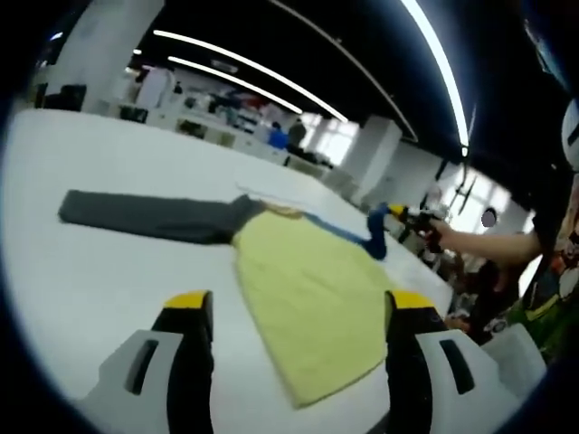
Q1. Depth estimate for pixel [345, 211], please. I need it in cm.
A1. Somewhere near 89.1 cm.

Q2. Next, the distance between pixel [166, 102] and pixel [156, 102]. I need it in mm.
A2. 117 mm or so.

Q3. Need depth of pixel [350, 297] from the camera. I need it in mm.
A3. 294 mm or so.

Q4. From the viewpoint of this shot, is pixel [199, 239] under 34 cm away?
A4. Yes

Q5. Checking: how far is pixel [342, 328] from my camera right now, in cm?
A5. Around 22.1 cm.

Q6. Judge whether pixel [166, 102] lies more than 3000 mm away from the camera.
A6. No

